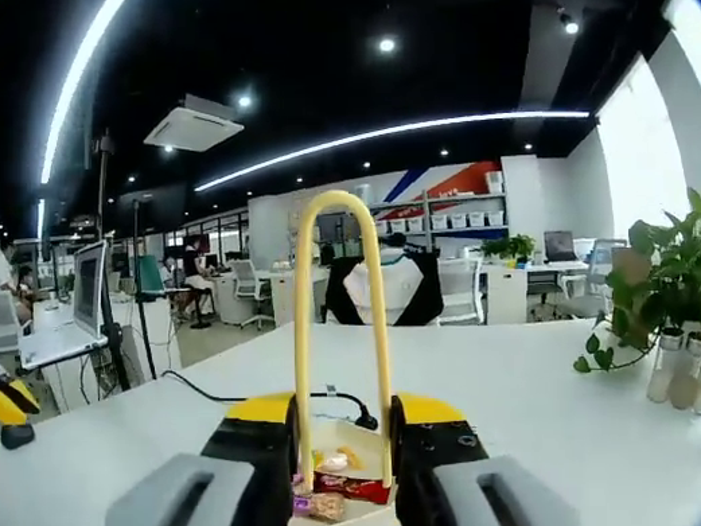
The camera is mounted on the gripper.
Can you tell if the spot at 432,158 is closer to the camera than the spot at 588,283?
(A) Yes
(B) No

B

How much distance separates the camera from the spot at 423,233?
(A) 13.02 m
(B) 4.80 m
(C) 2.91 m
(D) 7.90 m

B

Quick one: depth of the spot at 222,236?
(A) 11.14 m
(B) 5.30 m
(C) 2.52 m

B

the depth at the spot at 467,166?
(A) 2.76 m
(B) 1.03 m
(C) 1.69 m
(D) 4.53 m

D

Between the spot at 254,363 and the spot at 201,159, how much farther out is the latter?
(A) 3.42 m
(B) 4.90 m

A

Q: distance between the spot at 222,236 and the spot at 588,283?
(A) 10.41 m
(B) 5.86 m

B

